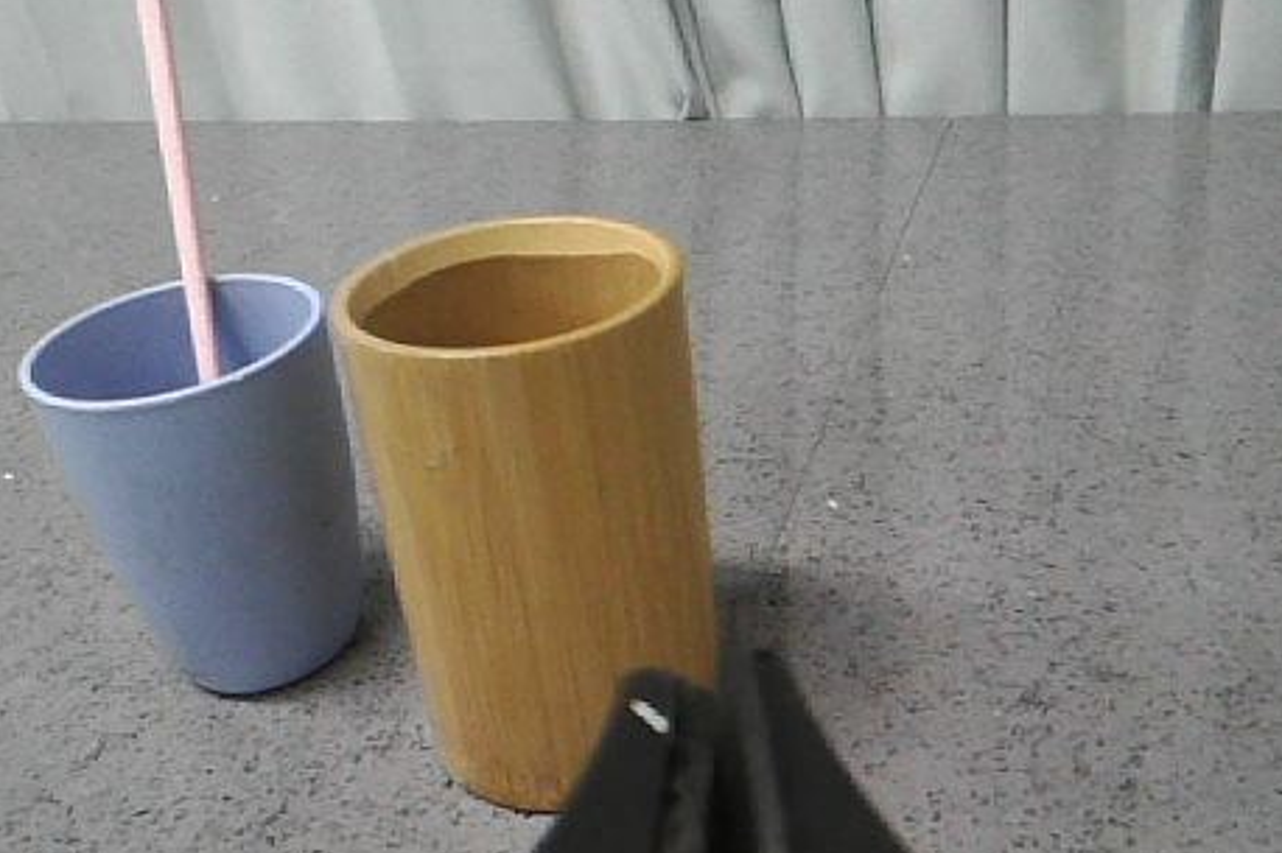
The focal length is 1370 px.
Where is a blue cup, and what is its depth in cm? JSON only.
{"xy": [216, 488], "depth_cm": 35.8}
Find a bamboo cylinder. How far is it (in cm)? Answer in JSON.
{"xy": [519, 577], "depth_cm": 32.2}
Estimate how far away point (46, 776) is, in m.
0.38
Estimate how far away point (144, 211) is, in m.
0.80
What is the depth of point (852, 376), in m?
0.53
